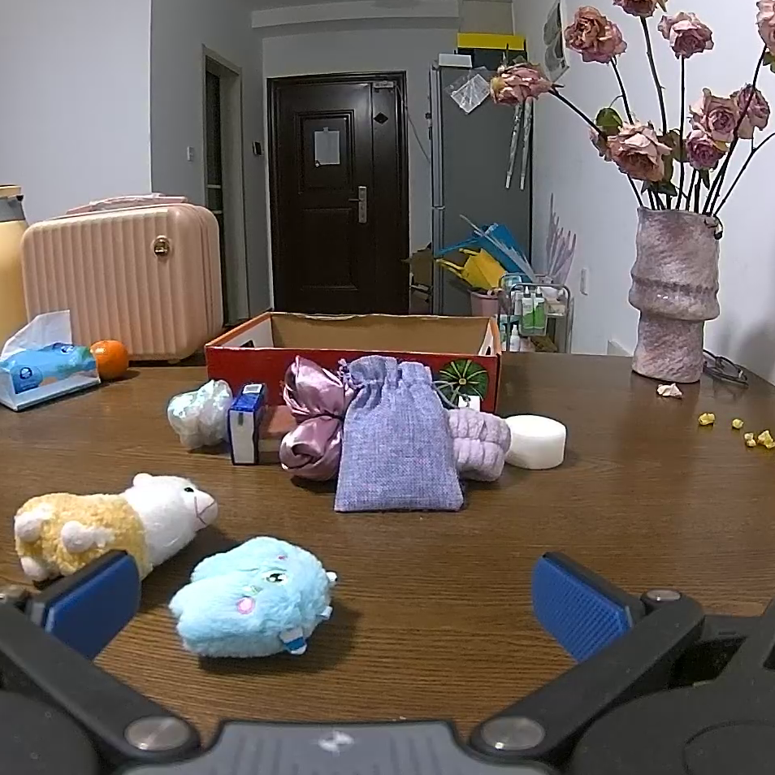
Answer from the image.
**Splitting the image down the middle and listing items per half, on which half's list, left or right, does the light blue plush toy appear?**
left

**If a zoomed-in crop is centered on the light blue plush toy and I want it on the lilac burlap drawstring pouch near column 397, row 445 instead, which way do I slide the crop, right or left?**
right

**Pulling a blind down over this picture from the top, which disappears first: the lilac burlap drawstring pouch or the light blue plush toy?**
the lilac burlap drawstring pouch

